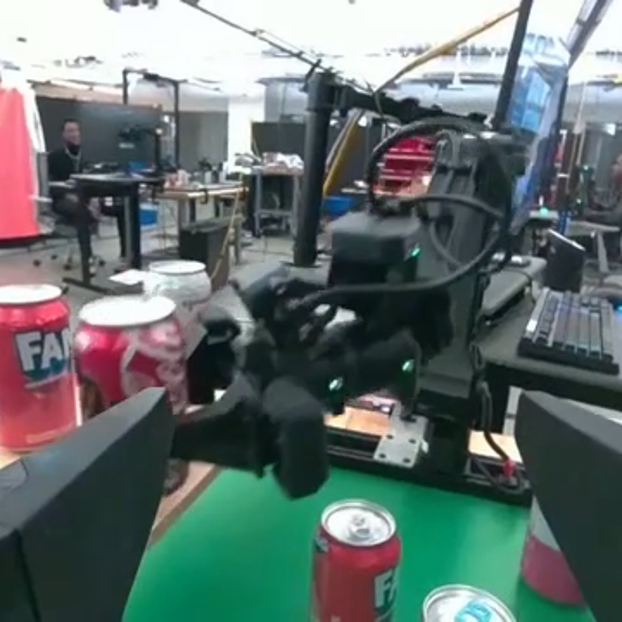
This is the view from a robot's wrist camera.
The TCP, moving up or down in the tool frame to center on the cola can at pixel (465, 595), needs to go 21.5 centimetres down.
The sideways correction needed to align the end effector with the cola can at pixel (465, 595) is 9.1 centimetres right.
From the fingertips, the distance to the pink-red can at pixel (130, 348) comes to 27.0 centimetres.
The estimated depth of the cola can at pixel (465, 595) from the camera is 33.2 centimetres.
